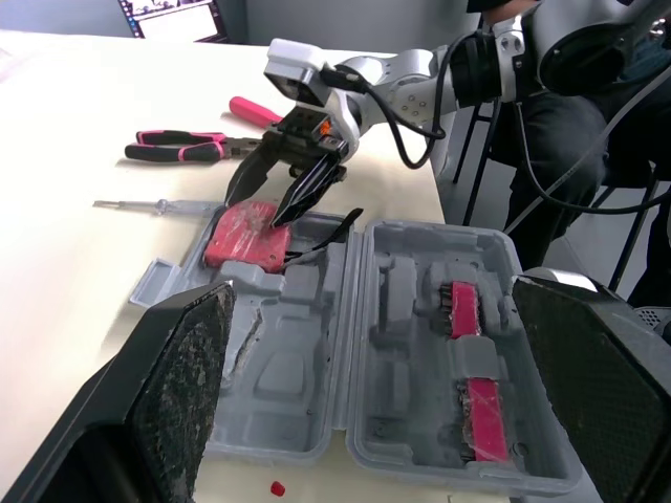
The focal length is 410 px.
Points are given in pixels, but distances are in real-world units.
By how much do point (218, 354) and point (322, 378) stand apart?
6.60 inches

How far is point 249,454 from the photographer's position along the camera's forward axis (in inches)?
8.29

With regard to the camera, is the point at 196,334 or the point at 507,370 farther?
the point at 507,370

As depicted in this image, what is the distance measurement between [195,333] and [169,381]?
0.013 metres

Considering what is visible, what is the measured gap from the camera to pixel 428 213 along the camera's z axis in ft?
1.250

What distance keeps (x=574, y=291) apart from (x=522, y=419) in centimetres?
18.7

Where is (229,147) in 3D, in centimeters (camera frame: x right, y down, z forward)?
(-11.5, -11.1, 43.3)

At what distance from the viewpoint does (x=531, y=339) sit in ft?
0.318

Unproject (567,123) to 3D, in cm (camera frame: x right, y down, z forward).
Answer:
(49.0, -27.5, 87.0)

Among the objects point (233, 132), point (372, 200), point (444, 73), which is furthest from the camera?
point (233, 132)

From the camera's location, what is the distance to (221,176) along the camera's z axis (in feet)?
1.360

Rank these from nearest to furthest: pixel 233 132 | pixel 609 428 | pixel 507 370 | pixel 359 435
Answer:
1. pixel 609 428
2. pixel 359 435
3. pixel 507 370
4. pixel 233 132

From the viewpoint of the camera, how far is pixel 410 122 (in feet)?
1.172

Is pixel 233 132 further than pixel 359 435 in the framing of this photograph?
Yes

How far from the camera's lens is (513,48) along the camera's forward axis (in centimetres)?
30.8

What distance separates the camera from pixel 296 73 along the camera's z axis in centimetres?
28.4

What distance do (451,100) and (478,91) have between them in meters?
0.022

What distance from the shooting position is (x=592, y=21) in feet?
0.863

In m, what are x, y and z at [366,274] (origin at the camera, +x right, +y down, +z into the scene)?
(0.021, 0.016, 0.300)

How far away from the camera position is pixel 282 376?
9.68 inches

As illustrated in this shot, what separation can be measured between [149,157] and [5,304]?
19.3 cm

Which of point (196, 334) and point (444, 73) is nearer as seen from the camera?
point (196, 334)
